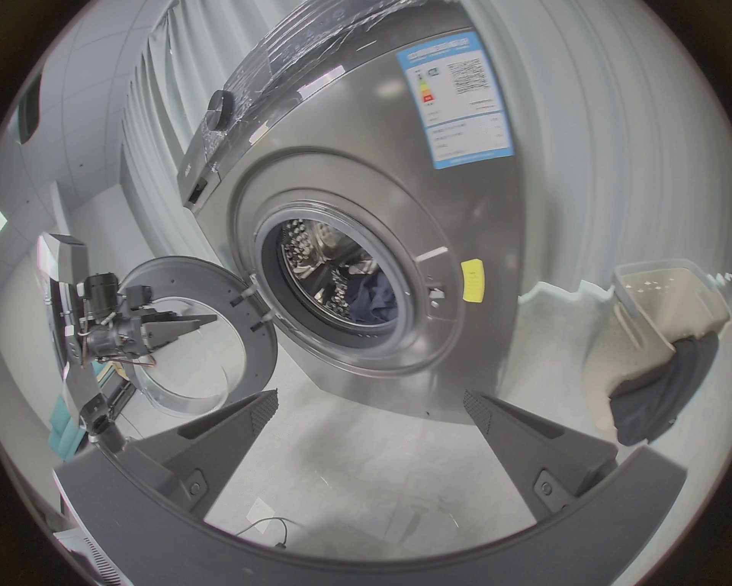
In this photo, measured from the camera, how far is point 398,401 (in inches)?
19.06

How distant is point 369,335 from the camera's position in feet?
1.44

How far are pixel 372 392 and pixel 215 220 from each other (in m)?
0.56

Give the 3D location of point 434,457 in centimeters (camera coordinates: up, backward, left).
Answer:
(-43.8, -41.4, -18.0)

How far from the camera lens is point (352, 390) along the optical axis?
562mm

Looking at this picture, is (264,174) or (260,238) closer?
(264,174)

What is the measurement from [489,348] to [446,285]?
0.12 meters

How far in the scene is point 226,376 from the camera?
42.6 cm

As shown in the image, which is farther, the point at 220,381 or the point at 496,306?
the point at 220,381

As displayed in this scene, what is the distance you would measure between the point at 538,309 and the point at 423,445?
0.69 metres

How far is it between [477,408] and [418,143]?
19.4 cm

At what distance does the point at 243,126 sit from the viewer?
17.7 cm

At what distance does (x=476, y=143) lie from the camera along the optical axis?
123mm

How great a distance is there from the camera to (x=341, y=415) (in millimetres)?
616

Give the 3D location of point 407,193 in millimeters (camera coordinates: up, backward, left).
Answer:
(96, -177, -39)

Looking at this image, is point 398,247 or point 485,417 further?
point 398,247

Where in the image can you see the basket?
(671, 306)

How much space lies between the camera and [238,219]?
0.31 metres
